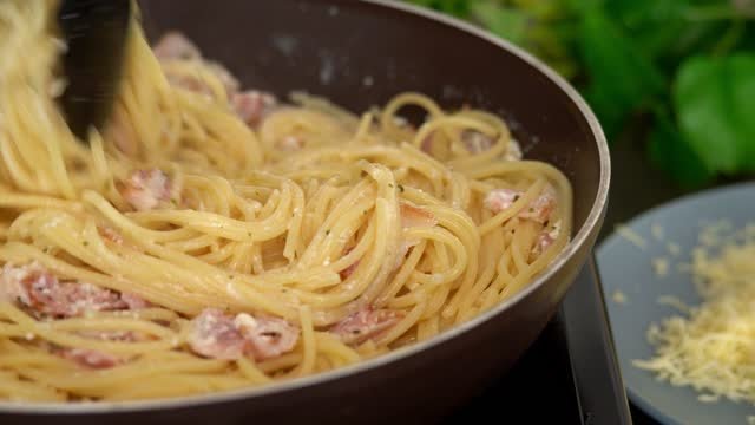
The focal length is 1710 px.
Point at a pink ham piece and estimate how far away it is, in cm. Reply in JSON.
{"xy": [241, 335], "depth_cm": 52.0}
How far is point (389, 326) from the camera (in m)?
0.546
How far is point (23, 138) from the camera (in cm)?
56.8
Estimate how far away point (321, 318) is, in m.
0.540
